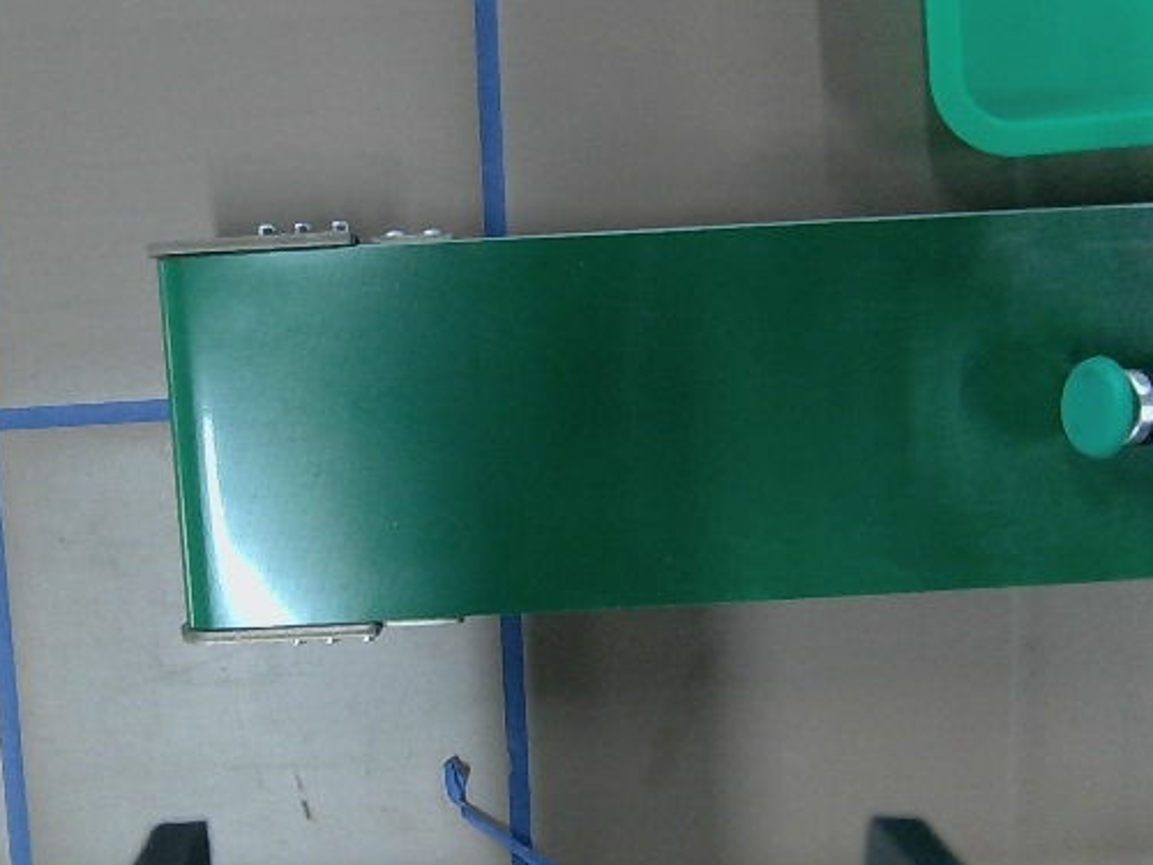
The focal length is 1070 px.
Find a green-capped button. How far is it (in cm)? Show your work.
Location: (1096, 407)
Opposite edges: (1098, 356), (1098, 457)
Size in the image = 457 - 356 = 101 px
True size ≈ 3.9 cm
Depth = focal length * true size / size in the image = 1070 * 3.9 / 101 = 41.3 cm
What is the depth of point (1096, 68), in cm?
47.7
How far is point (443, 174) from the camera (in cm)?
48.1
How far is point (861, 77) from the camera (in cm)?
47.9
